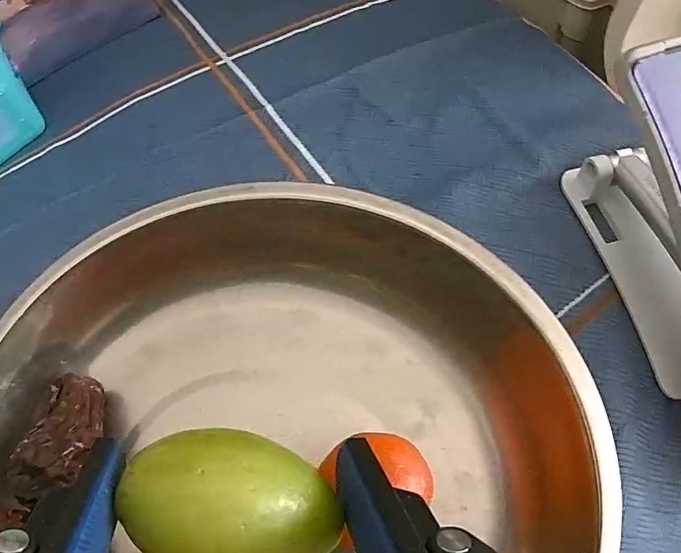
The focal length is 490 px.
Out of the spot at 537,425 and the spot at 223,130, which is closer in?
spot at 537,425
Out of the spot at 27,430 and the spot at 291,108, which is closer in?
spot at 27,430
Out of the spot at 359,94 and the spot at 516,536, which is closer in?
spot at 516,536
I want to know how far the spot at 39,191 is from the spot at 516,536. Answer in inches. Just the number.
10.5
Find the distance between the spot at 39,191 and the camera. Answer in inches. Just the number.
8.6
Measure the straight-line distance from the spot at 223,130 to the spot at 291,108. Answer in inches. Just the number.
1.4
